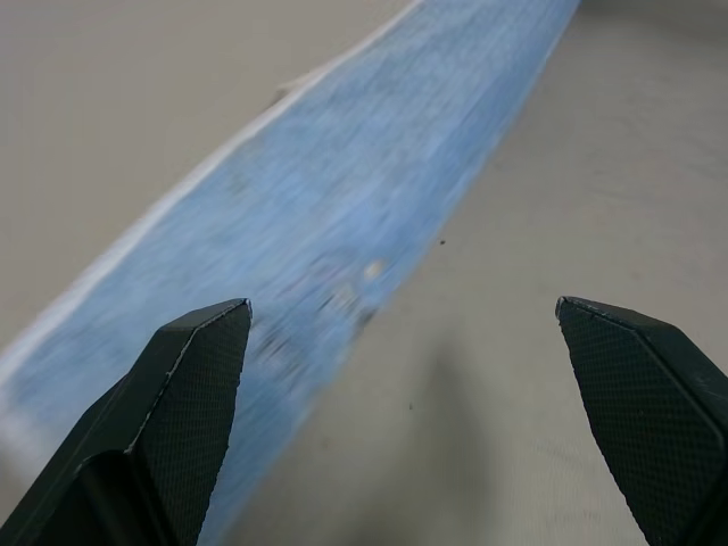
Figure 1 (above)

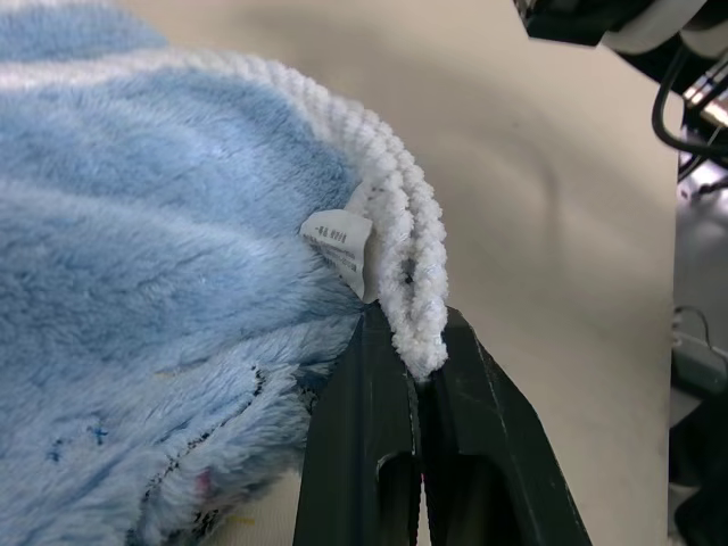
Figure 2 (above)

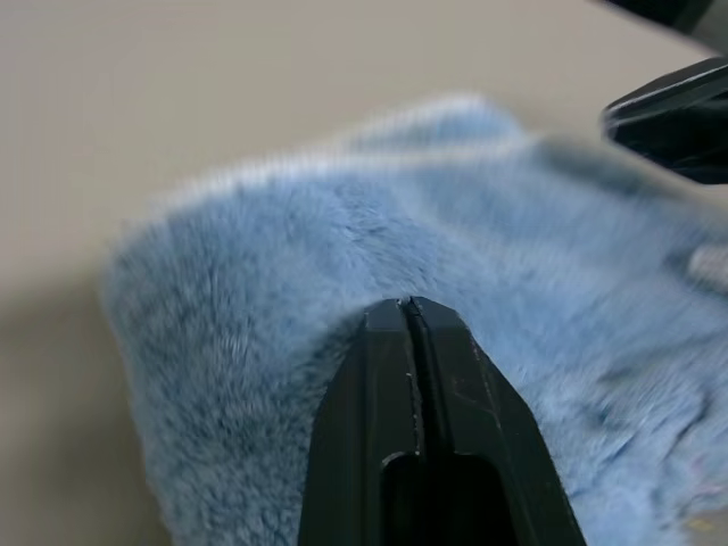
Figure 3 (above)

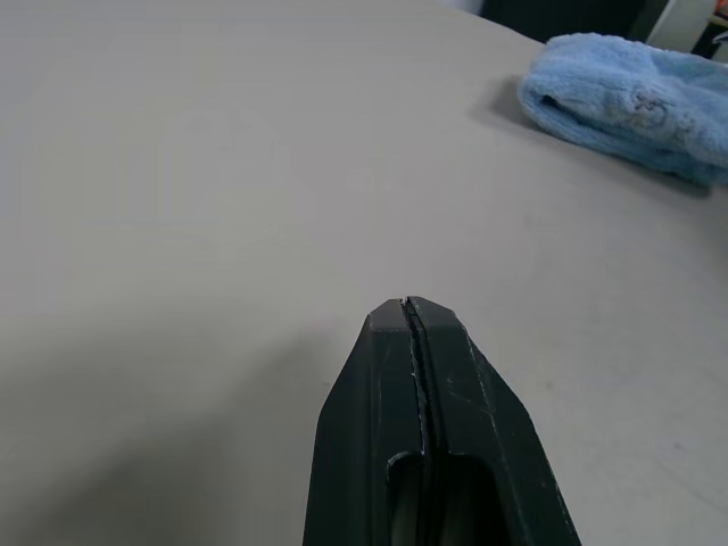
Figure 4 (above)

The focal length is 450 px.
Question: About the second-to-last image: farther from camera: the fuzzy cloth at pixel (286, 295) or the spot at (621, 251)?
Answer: spot at (621, 251)

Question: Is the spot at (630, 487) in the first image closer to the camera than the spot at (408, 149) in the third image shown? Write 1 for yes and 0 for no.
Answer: 1

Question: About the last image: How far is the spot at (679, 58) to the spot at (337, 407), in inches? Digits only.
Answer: 14.9

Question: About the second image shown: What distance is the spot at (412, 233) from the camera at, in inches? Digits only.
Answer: 3.2

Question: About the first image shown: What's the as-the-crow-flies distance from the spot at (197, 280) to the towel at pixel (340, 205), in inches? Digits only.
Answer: 2.0

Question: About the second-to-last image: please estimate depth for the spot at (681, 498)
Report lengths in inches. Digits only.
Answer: 3.4

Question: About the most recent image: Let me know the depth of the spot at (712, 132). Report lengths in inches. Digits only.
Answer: 10.5

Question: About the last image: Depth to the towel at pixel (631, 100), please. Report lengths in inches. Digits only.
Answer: 11.1

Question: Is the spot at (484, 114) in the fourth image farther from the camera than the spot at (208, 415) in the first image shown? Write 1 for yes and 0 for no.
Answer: 1

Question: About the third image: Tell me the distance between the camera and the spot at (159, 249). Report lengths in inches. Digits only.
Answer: 3.4

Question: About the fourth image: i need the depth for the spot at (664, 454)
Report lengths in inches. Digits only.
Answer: 5.4

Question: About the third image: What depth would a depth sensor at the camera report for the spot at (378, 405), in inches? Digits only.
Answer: 2.5

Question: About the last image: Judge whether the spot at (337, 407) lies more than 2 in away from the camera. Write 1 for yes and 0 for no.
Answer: 1

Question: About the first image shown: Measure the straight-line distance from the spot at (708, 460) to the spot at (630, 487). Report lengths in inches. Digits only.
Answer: 0.8

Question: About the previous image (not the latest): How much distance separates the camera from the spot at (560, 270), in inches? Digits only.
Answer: 4.6

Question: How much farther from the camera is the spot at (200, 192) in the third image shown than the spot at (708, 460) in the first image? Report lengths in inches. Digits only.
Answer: 1.5

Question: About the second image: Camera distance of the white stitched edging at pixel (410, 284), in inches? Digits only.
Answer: 3.0

